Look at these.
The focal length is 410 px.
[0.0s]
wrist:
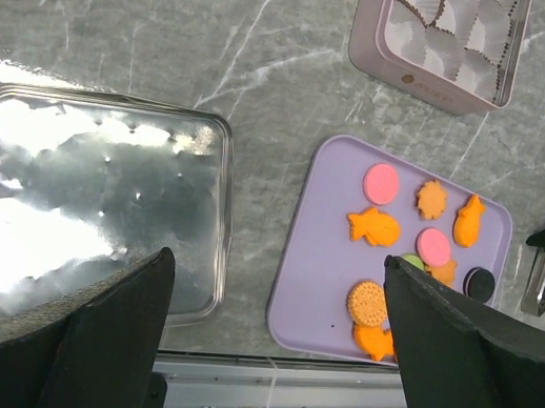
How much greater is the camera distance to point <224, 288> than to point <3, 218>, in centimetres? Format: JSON {"value_cm": 7.2}
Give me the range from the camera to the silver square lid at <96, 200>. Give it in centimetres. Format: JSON {"value_cm": 33.5}
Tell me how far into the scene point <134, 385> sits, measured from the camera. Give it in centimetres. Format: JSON {"value_cm": 11.4}
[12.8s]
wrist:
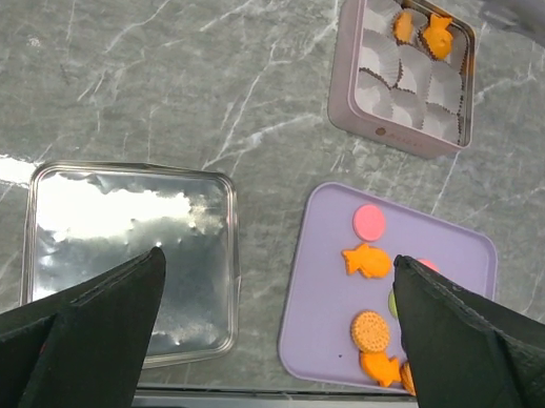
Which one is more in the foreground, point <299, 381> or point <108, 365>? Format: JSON {"value": "point <108, 365>"}
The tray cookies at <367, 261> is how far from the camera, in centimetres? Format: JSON {"value_cm": 47.7}
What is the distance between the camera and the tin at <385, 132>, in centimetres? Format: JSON {"value_cm": 49.5}
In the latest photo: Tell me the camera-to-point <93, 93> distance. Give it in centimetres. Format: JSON {"value_cm": 40.3}
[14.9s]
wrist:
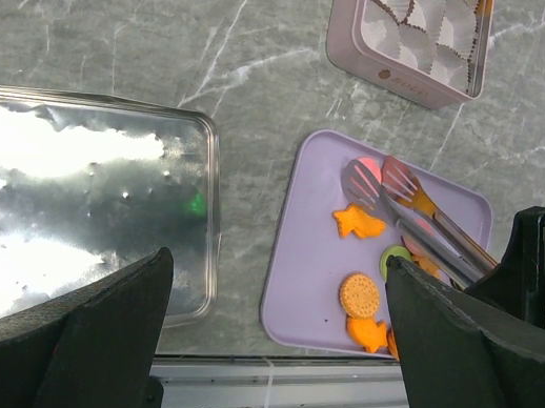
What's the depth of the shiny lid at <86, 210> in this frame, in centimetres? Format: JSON {"value_cm": 33.3}
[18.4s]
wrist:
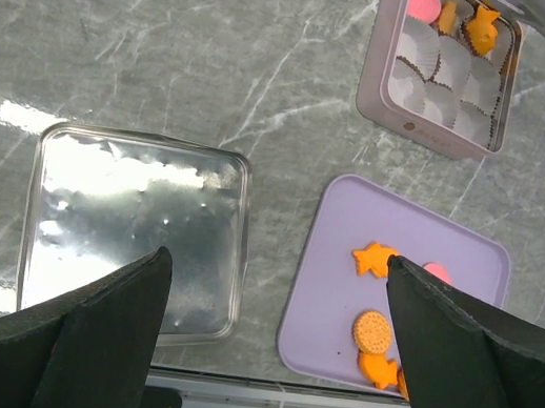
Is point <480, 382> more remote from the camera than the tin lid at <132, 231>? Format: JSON {"value": false}
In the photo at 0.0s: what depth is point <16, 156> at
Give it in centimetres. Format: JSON {"value_cm": 31.2}
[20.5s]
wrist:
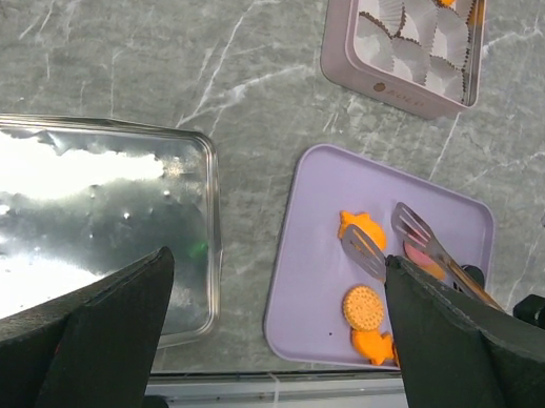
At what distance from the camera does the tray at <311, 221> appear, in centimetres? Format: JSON {"value_cm": 42.4}
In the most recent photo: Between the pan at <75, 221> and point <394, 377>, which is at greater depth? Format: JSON {"value": "point <394, 377>"}
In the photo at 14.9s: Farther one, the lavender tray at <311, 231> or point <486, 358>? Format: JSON {"value": "lavender tray at <311, 231>"}
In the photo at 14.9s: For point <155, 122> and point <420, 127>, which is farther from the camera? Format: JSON {"value": "point <420, 127>"}
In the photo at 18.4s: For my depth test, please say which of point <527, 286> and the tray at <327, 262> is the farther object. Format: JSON {"value": "point <527, 286>"}
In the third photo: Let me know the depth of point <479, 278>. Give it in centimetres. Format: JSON {"value_cm": 32.9}
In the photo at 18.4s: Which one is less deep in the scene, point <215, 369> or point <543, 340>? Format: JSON {"value": "point <543, 340>"}
